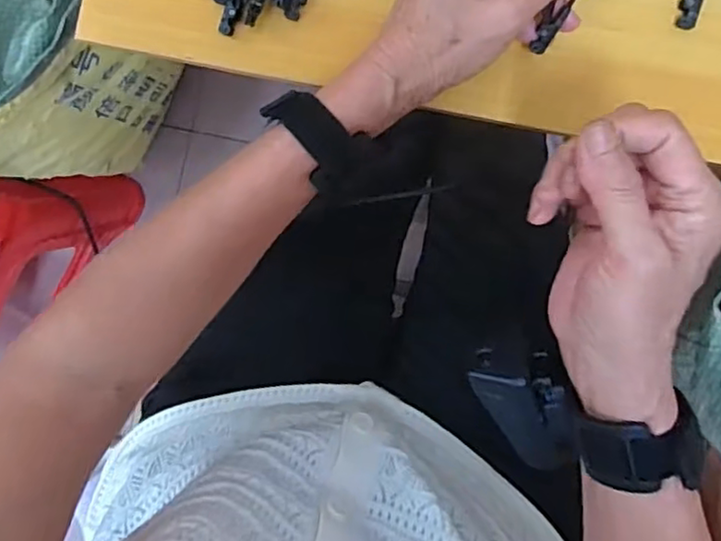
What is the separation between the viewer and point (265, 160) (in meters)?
0.29

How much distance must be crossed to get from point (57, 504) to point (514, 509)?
27.9 cm

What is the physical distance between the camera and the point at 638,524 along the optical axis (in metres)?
0.32

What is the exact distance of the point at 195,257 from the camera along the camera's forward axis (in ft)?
0.94

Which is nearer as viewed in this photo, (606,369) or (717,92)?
(606,369)

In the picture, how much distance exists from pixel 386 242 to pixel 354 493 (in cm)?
23.5

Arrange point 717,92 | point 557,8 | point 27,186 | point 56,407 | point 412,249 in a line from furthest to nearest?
point 27,186
point 412,249
point 717,92
point 557,8
point 56,407

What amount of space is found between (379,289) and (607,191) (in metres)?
0.32

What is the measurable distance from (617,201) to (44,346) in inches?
9.57

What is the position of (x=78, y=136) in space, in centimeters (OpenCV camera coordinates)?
(-29.4, -14.1, 62.6)

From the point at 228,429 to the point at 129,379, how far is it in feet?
0.42

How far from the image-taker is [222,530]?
0.991ft

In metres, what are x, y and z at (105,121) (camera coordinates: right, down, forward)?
(-0.278, -0.163, 0.653)

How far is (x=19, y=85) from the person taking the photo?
0.43m

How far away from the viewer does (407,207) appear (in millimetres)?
578

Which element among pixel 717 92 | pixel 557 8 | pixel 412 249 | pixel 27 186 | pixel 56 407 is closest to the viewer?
pixel 56 407

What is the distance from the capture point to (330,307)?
0.53 m

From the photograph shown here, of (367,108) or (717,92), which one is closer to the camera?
(367,108)

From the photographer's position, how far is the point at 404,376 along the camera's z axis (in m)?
0.50

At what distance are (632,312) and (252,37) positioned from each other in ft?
0.75

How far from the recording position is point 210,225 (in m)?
0.29

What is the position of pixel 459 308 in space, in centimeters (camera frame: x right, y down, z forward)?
(7.3, 2.4, 50.6)
